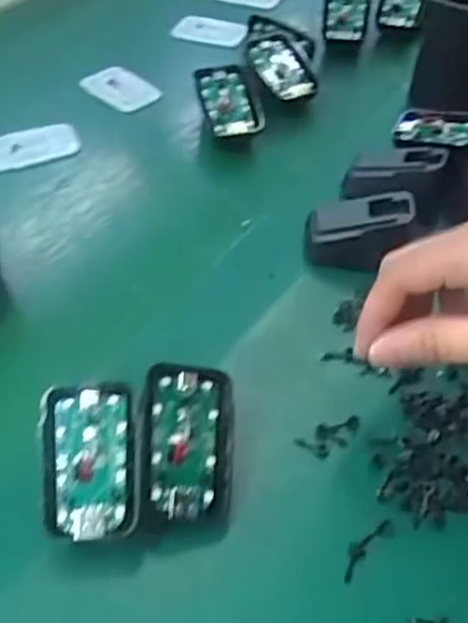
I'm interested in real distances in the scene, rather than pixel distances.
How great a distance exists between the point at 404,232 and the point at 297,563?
20.1 centimetres

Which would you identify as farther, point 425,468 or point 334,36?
point 334,36

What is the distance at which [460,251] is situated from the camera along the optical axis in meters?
0.298

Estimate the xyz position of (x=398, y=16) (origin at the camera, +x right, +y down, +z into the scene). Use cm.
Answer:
(15.3, -27.5, 64.1)

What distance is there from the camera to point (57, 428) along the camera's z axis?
0.322 meters

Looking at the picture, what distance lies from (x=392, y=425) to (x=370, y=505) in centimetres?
4.6

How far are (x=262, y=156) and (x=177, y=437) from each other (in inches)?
10.39

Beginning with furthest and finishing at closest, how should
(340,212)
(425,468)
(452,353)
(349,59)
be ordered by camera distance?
(349,59) → (340,212) → (425,468) → (452,353)

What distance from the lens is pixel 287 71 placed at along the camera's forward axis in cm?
56.6

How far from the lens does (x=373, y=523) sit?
0.335 m

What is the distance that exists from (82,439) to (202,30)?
0.477m

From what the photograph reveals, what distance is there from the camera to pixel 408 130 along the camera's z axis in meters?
0.506

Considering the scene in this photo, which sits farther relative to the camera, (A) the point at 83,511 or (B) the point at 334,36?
(B) the point at 334,36

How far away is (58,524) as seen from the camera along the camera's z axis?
11.95 inches

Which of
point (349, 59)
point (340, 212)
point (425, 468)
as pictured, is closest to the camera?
point (425, 468)

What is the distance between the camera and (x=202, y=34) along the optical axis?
658 mm

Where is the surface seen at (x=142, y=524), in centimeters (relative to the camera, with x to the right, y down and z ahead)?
(-4.0, 9.3, 30.7)

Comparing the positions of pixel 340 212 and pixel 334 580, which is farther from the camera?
pixel 340 212

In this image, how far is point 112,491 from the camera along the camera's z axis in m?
0.311

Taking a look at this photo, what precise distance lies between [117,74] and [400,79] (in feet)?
0.812

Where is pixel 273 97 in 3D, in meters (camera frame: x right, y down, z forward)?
(0.032, -0.174, 0.557)

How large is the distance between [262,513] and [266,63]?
37.9cm

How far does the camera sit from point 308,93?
1.822ft
